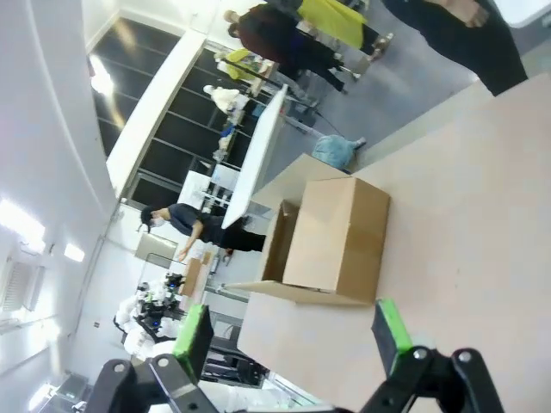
how far away is the box seen at (332, 237) from the camera in this shot
Tell me briefly. 0.60m.
How far apart are the box seen at (332, 237) and the spot at (60, 377) in real space, point to point? Tell me briefly. Roughly 5.75m in a straight line.
Depth of the spot at (131, 145) from the viewer? Tell me briefly. Roughly 5.58m from the viewpoint.
How far away does the spot at (60, 377) sit from the point where this was shot? Tell me briefly. I'd estimate 3.89m.
The spot at (104, 203) — depth? Tell me briefly. About 4.74m from the camera.
Looking at this photo, is the spot at (225, 105) or the spot at (414, 59) farther from where the picture was taken? Tell me briefly. the spot at (225, 105)
How much distance separates the camera from the spot at (304, 54)? Tell me briefly. It's 2.87m away.
Tell me how far into the scene the spot at (444, 299) sits, measured from the camera. Tell me briefly. Looks like 0.43m.
